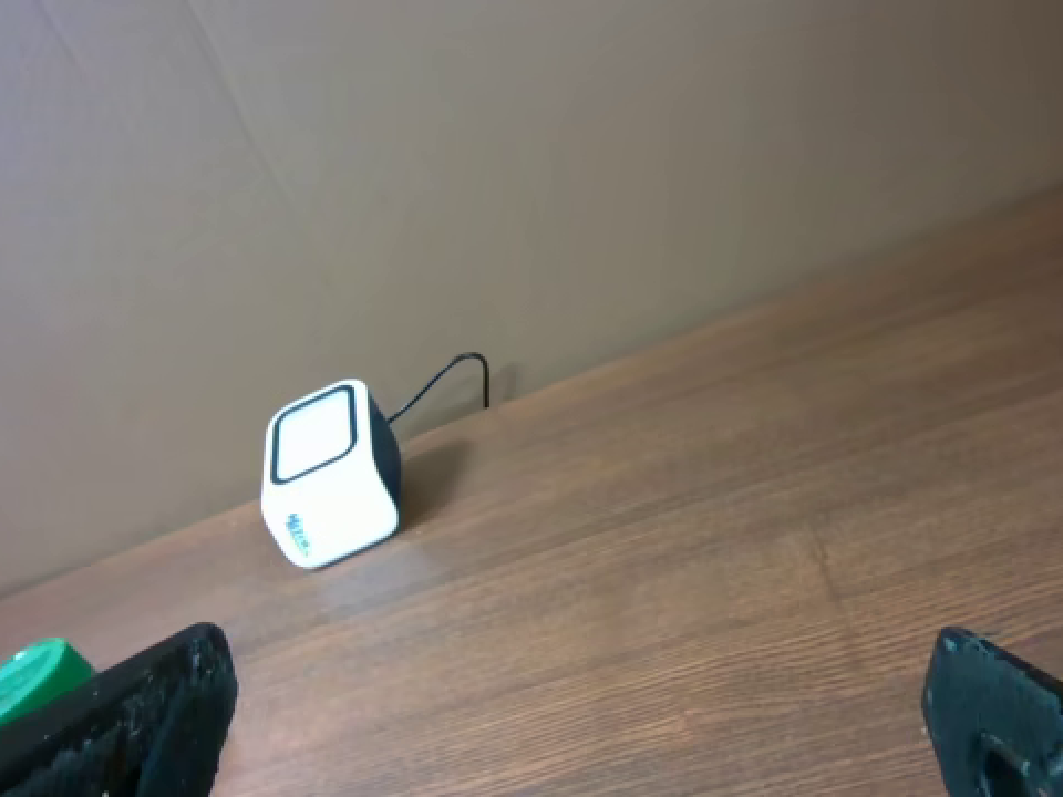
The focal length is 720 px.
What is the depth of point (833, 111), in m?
0.562
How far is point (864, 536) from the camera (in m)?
0.341
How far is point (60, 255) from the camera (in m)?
0.600
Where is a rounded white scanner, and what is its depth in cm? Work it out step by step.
Pixel: (333, 452)
Opposite edges: (262, 503), (396, 445)
Size in pixels = √((396 − 262)² + (503 − 445)²) = 146 px
Real size ≈ 10.2 cm
Distance = focal length × real size ÷ size in pixels = 720 × 10.2 ÷ 146 = 50.3 cm
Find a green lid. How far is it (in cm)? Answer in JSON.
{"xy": [47, 667], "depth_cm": 37.5}
